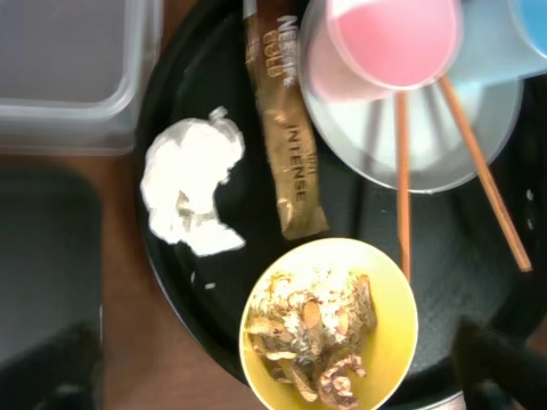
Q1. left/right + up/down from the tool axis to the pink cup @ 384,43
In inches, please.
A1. right: 2.3 inches, up: 2.5 inches

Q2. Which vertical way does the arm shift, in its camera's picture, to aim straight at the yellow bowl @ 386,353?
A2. down

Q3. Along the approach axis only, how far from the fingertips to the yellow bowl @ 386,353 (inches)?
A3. 4.6 inches

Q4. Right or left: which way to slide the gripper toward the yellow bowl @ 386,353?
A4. right

